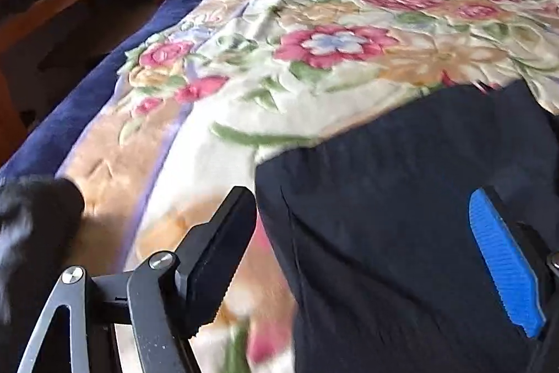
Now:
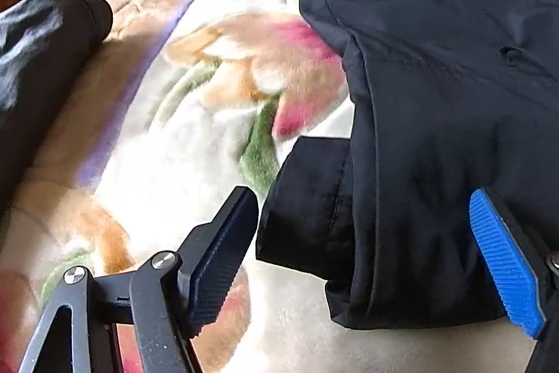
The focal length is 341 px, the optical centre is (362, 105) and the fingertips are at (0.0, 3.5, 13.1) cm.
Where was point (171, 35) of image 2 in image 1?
[141, 221]
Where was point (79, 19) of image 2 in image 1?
[48, 216]
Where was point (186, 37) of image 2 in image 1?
[155, 227]
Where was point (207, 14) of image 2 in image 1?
[175, 193]
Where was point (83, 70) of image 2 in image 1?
[66, 256]
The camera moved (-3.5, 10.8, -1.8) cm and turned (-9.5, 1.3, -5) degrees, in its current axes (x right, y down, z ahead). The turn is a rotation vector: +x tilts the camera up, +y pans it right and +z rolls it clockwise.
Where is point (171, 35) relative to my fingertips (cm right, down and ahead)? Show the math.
Same point in image 1: (141, 221)
Lens distortion: too large to triangulate
Estimated depth ~ 26.7 cm
Right of the camera ~ -17.2 cm
Down from the camera ~ -6.3 cm
Offset = (right, down, depth) - fingertips = (-17.2, -6.3, 26.7) - (0.0, 3.5, 13.1) = (-17.2, -9.8, 13.6) cm
If I closed now, would that point be between the fingertips? no
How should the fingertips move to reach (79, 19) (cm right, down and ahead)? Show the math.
Same point in image 1: (48, 216)
Lens distortion: too large to triangulate
Estimated depth ~ 20.4 cm
Right of the camera ~ -23.6 cm
Down from the camera ~ -7.2 cm
Offset = (right, down, depth) - fingertips = (-23.6, -7.2, 20.4) - (0.0, 3.5, 13.1) = (-23.6, -10.7, 7.3) cm
If I closed now, would that point be between the fingertips? no
